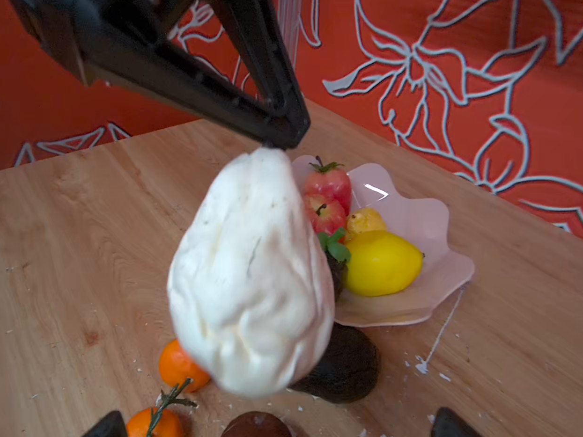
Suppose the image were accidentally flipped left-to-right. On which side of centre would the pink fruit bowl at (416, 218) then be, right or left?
left
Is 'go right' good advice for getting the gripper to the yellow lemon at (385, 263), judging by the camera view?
yes
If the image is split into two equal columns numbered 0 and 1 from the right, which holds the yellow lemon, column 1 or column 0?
column 0
